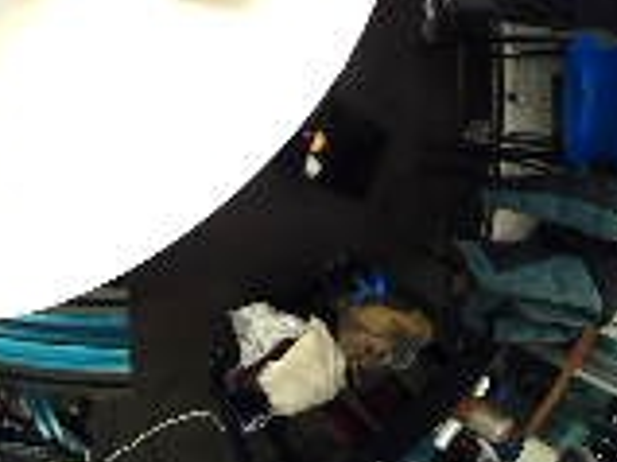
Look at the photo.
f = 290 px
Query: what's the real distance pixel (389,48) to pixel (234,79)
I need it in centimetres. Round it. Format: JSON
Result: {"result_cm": 124}
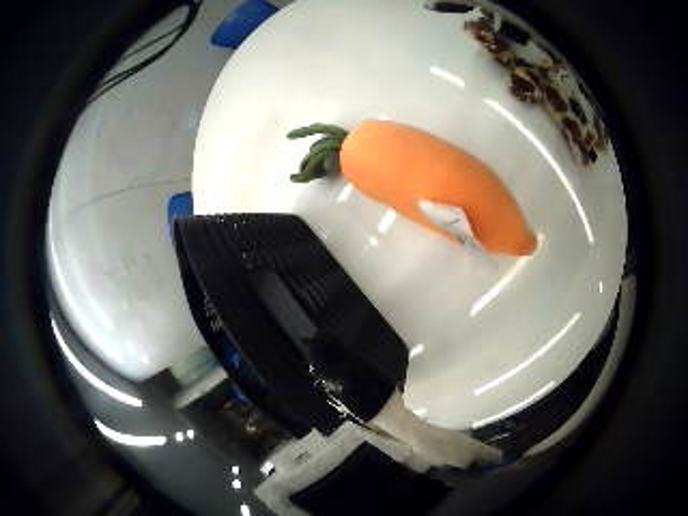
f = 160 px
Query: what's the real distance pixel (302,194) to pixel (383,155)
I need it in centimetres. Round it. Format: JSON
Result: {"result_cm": 13}
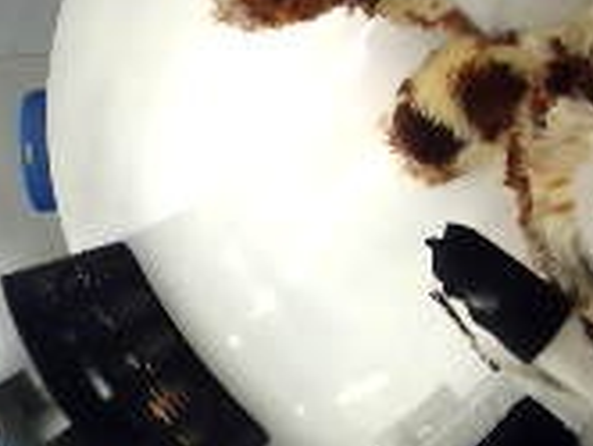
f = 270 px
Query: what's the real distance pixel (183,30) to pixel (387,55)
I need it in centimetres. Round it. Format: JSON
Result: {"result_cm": 13}
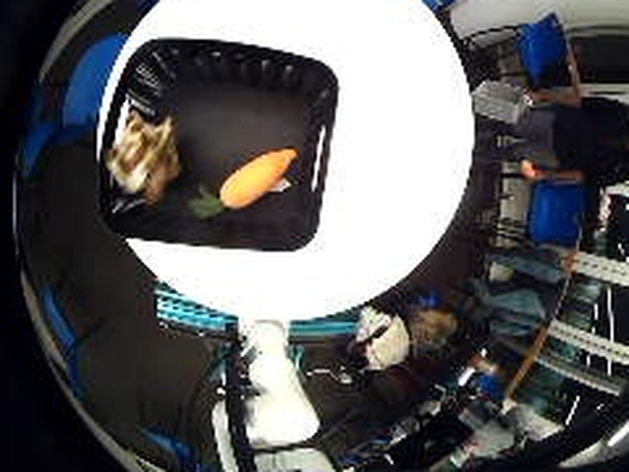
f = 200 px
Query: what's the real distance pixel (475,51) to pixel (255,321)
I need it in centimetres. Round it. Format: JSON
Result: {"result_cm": 290}
